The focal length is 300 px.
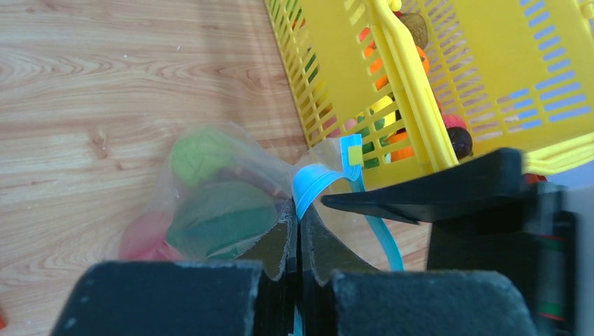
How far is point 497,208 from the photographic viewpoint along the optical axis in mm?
147

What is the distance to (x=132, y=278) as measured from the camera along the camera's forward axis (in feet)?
0.11

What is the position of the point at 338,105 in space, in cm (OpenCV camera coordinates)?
(3.7, -6.8, 31.4)

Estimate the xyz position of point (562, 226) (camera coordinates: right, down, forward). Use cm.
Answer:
(10.3, 2.2, 11.9)

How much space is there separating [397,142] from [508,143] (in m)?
0.29

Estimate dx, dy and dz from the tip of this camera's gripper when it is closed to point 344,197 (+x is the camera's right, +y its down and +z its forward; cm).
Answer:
(2.7, -0.1, 3.9)

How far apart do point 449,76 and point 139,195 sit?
0.48 m

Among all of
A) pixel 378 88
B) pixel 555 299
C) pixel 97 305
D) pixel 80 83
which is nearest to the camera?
pixel 97 305

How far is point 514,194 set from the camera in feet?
0.40

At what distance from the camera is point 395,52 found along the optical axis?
21.1 cm

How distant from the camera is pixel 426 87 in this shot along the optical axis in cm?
20.1

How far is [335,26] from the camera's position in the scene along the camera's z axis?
29.1 centimetres

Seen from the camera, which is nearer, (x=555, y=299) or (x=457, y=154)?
(x=555, y=299)

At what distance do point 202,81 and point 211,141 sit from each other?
0.298ft

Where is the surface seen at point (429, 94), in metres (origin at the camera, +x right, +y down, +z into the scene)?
(0.084, -0.051, 0.200)

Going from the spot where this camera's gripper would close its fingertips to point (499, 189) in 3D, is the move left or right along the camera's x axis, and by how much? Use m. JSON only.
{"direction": "right", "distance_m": 0.082}

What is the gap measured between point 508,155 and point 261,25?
1.373ft

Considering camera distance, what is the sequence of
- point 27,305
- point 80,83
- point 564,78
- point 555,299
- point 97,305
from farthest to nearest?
point 564,78, point 80,83, point 27,305, point 555,299, point 97,305

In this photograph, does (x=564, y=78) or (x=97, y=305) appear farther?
(x=564, y=78)

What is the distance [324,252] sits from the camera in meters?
0.09

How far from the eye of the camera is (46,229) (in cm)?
29.6

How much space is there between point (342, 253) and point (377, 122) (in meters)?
0.19

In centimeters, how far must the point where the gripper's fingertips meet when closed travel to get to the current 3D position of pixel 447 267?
9.5

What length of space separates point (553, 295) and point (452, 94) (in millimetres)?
445

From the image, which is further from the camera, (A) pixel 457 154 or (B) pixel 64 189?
(A) pixel 457 154

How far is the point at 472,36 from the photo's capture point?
449 millimetres

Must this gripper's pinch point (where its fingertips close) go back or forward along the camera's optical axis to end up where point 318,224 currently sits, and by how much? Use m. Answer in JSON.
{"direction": "back", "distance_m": 0.036}
